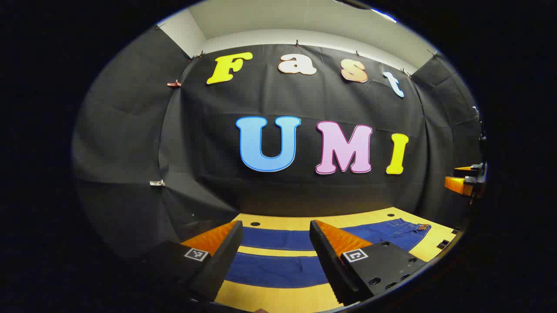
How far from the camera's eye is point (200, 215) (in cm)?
70.9

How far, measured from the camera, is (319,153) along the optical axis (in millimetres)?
681

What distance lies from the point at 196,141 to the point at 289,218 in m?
0.737

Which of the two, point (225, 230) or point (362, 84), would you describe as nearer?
point (225, 230)

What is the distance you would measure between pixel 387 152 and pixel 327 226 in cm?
84.3

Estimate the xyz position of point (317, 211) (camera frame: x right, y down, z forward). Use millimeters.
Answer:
(223, 333, 720)

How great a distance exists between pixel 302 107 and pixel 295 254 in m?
0.745

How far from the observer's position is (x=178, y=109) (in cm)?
64.1

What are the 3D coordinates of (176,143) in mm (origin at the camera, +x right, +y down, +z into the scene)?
(-590, -107, 651)

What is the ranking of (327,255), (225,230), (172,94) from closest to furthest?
(327,255) → (225,230) → (172,94)

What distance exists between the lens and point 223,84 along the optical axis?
66.5 cm

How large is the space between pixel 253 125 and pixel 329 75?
574mm

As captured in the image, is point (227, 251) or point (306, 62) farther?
point (306, 62)

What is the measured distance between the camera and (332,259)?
0.066m

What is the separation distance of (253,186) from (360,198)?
0.632 m

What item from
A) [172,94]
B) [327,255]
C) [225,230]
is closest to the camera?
[327,255]

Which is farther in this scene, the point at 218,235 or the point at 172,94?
the point at 172,94

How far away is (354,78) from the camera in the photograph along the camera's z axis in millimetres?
640

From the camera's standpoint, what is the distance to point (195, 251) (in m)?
0.062

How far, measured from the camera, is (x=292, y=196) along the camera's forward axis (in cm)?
71.2

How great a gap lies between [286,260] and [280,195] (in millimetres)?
402

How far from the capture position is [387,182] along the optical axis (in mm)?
685

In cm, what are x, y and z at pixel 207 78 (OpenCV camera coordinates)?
(-45.1, -58.9, 66.4)
